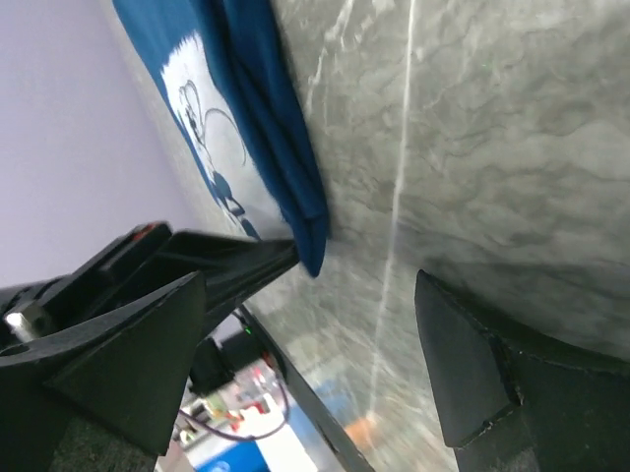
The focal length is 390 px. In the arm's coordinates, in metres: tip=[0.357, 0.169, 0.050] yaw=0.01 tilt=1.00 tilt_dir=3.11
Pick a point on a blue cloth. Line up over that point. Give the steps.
Blue cloth: pixel (237, 29)
Spot straight below the gripper: (386, 242)
Offset right in the picture ≈ -0.080 m
Offset up in the picture ≈ 0.064 m
Picture right, in the arm's axes = (cos(yaw), sin(yaw)) = (cos(0.01), sin(0.01)) = (1.000, 0.010)
Picture up, in the arm's axes = (-sin(yaw), cos(yaw)) = (-0.010, 1.000)
Move = offset right × picture right + offset up × picture up = -0.080 × (1.000, 0.010) + 0.064 × (-0.010, 1.000) = (-0.081, 0.063) m
New position = tip + move = (0.357, 0.169) + (-0.081, 0.063) = (0.276, 0.232) m
Length of the move = √((-0.081)² + 0.063²) = 0.103 m
Lined up before the move (within 0.02 m)? 0.103 ≥ 0.02, so no
